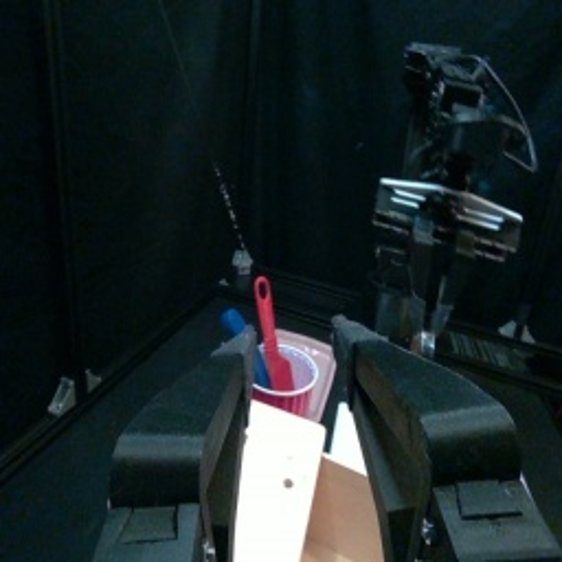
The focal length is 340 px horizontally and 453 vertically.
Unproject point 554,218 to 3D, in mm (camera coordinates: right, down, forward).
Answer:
(486, -84, 602)

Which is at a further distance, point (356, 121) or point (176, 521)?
point (356, 121)

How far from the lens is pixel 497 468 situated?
7.1 cm

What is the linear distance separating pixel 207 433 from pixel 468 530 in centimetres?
5.4

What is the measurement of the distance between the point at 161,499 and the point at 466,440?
6.4 centimetres

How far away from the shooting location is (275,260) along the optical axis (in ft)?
2.500

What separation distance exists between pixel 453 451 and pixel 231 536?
0.065m

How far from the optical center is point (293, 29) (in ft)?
2.181

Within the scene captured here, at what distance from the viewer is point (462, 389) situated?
0.082 m

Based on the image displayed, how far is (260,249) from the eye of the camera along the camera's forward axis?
0.760 meters

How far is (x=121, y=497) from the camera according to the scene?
0.229ft

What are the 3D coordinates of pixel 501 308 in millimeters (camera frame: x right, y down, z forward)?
(426, 39, 657)

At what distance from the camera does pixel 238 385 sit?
0.109 meters

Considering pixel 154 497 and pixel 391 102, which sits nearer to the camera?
pixel 154 497

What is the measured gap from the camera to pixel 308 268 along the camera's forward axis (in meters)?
0.748

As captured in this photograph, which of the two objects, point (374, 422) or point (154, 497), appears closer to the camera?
point (154, 497)

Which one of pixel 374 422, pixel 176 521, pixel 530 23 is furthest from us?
pixel 530 23

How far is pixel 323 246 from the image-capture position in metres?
0.730

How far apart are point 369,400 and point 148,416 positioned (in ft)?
0.235

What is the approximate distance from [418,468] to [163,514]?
5.5 centimetres

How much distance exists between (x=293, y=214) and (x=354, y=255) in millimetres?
146

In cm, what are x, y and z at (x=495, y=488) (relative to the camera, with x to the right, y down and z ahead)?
(4.4, 3.2, 7.0)

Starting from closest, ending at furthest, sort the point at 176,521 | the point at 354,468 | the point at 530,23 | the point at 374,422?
the point at 176,521, the point at 374,422, the point at 354,468, the point at 530,23
